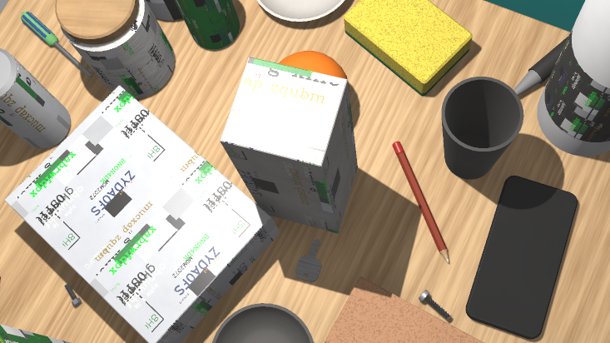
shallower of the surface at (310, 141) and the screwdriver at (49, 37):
The surface at (310, 141)
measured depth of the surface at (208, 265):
700 mm
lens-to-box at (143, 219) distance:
719 mm
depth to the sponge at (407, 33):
782 mm
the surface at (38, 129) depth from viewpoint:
774 mm
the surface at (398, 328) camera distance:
707 mm
